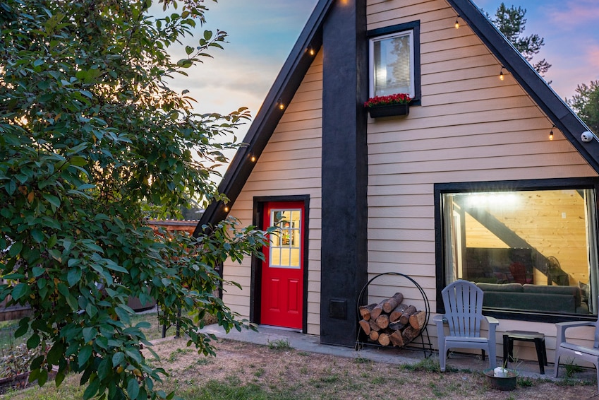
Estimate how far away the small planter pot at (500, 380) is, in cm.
448.0
